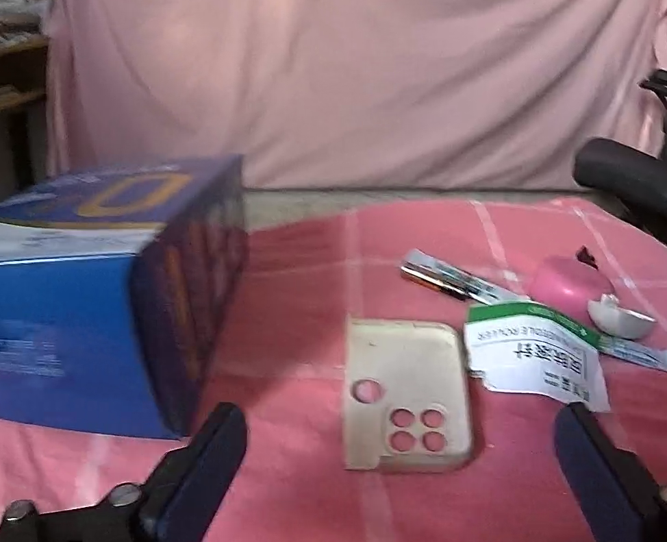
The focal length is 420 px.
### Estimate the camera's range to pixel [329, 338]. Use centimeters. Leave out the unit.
19.5

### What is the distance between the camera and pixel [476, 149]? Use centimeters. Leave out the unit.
109.4

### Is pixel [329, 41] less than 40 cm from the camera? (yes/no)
No

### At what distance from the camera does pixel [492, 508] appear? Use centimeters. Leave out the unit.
11.8

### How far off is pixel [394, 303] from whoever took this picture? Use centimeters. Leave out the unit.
21.9

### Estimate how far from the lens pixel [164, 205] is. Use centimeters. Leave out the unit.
15.0

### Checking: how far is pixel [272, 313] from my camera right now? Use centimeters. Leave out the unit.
21.9

